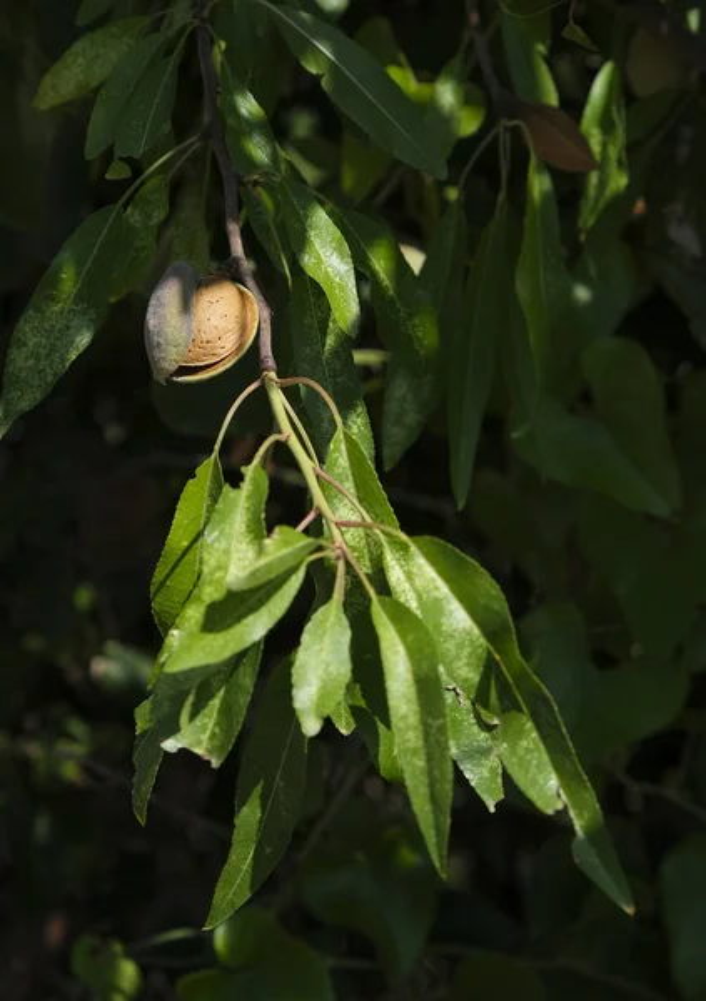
[request] Judging by the image, how wide do you think the green unripe almond is?
[reply] Approx. 0.030 meters
[request] The narrow lanceolate leaf located at column 533, row 718 — how long is it?
[reply] Approx. 0.103 meters
[request] For my lab report, what is the width of the thin stem located at column 301, row 456?
[reply] Approx. 0.003 meters
[request] Please determine how far apart the green unripe almond located at column 197, row 324 and the thin stem located at column 301, row 456 are.
[reply] Approx. 0.072 meters
